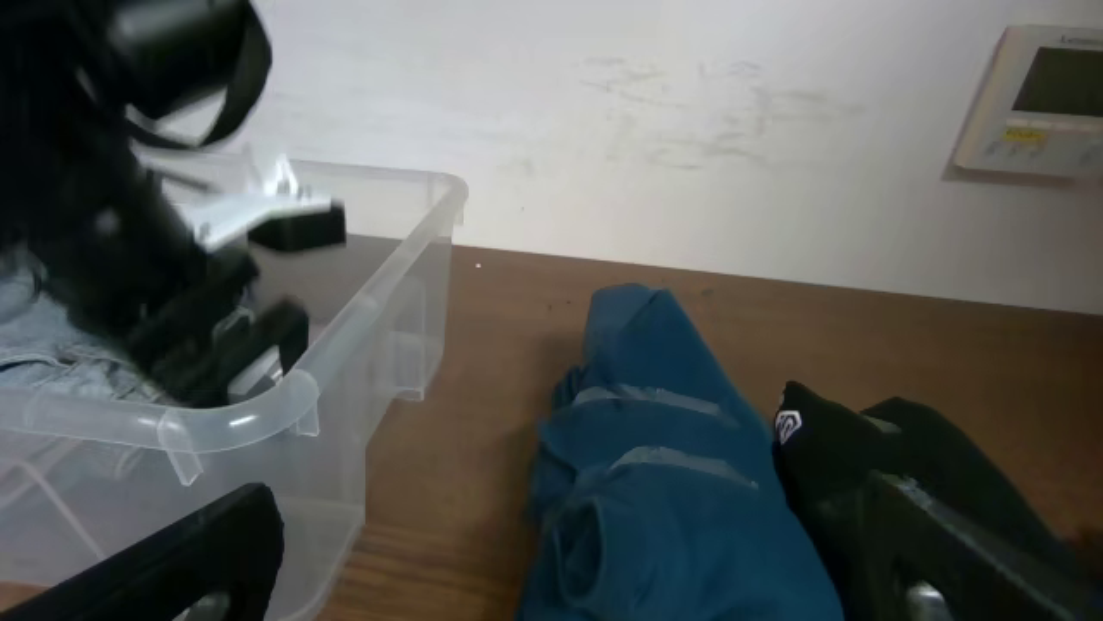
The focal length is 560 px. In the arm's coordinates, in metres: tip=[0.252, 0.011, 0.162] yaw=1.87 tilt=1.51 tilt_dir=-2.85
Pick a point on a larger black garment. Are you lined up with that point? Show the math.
Larger black garment: pixel (898, 440)
Where the gripper would land if lowered vertically: below the image
Gap right in the image ≈ 0.201 m
Gap up in the image ≈ 0.168 m
Image right, in the arm's axes = (cos(yaw), sin(yaw)) = (cos(1.87), sin(1.87)) = (-0.295, 0.956)
Image up, in the arm's axes = (-sin(yaw), cos(yaw)) = (-0.956, -0.295)
Move = gap right * image right + gap up * image up = 0.201 * (-0.295, 0.956) + 0.168 * (-0.956, -0.295) = (-0.220, 0.143) m
Target = tip + move = (0.252, 0.011) + (-0.220, 0.143) = (0.032, 0.154) m
Length of the move = sqrt((-0.220)^2 + 0.143^2) = 0.262 m
Lined up (within 0.02 m)? 0.262 >= 0.02, so no
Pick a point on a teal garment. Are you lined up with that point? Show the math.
Teal garment: pixel (676, 544)
Where the gripper would land if lowered vertically: below the image
Gap right in the image ≈ 0.053 m
Gap up in the image ≈ 0.069 m
Image right, in the arm's axes = (cos(yaw), sin(yaw)) = (cos(1.87), sin(1.87)) = (-0.295, 0.956)
Image up, in the arm's axes = (-sin(yaw), cos(yaw)) = (-0.956, -0.295)
Move = gap right * image right + gap up * image up = 0.053 * (-0.295, 0.956) + 0.069 * (-0.956, -0.295) = (-0.082, 0.030) m
Target = tip + move = (0.252, 0.011) + (-0.082, 0.030) = (0.170, 0.041) m
Length of the move = sqrt((-0.082)^2 + 0.030^2) = 0.087 m
Lined up (within 0.02 m)? 0.087 >= 0.02, so no
